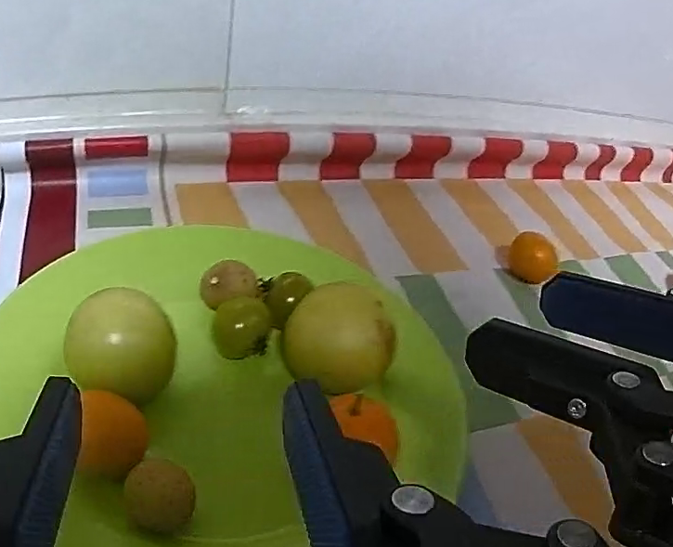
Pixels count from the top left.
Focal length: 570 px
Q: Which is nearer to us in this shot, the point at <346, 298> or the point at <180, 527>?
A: the point at <180, 527>
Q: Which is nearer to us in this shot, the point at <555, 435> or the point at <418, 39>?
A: the point at <555, 435>
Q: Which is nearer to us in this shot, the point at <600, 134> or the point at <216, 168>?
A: the point at <216, 168>
